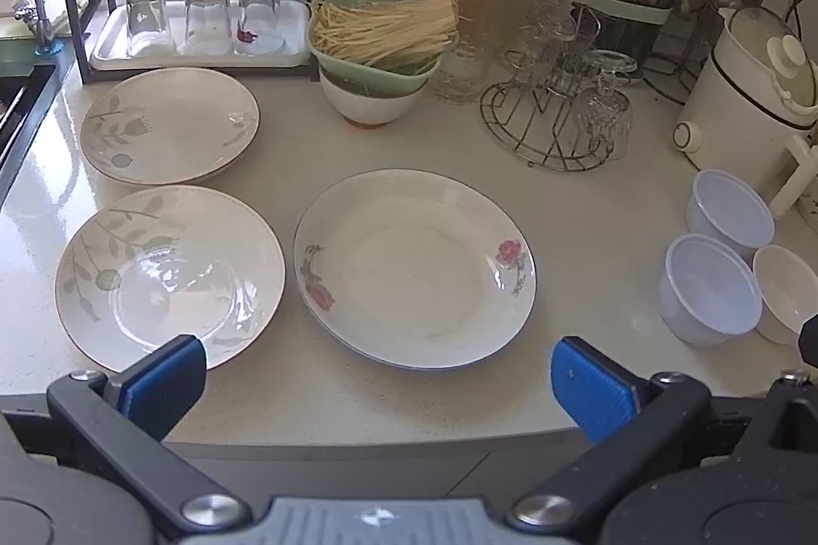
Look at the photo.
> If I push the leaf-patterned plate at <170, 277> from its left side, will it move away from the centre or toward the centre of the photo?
toward the centre
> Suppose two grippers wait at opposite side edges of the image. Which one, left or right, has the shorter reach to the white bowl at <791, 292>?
right
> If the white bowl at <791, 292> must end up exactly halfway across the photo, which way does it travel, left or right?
left
